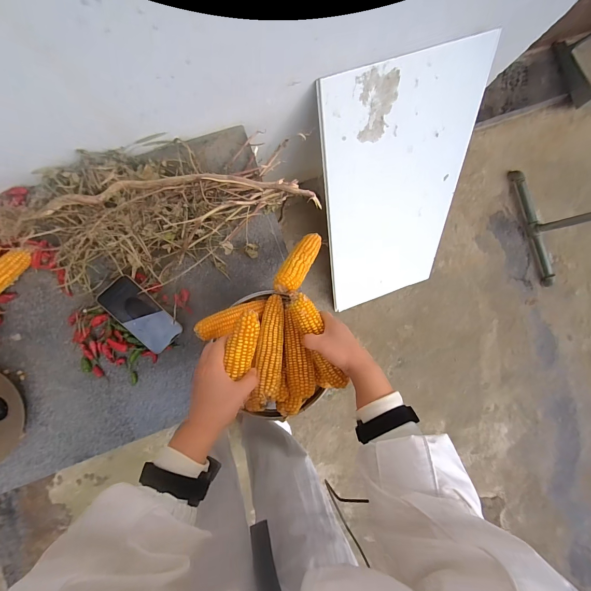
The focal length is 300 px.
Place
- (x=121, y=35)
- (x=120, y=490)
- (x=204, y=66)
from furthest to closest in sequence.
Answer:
(x=204, y=66)
(x=121, y=35)
(x=120, y=490)

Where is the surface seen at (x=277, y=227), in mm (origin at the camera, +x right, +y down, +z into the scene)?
(-39, -144, 646)

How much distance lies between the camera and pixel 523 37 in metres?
0.650

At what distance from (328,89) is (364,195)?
0.930 ft

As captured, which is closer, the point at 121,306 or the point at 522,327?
the point at 121,306

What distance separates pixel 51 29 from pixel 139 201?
0.834ft

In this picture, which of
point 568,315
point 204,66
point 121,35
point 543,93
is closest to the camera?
point 121,35

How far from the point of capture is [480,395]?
1.192 meters

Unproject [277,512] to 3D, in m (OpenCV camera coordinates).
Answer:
(-0.034, 0.396, 0.555)

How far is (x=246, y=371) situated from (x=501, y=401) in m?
1.209

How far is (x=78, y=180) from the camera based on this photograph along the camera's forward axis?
0.566 metres

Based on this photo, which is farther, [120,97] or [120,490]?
[120,97]

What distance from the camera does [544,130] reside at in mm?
1125

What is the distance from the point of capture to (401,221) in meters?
0.907

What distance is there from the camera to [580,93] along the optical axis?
1.031 metres

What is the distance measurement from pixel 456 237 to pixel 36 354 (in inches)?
51.61

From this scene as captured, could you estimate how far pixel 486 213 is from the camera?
3.791 feet

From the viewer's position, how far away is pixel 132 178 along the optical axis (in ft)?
1.841

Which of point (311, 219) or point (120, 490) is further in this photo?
point (311, 219)

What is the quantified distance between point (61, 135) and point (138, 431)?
0.561m

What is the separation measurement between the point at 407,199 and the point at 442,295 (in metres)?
0.486

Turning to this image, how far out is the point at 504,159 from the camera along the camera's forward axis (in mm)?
1136

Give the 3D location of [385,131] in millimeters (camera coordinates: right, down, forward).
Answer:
(203, -366, 681)
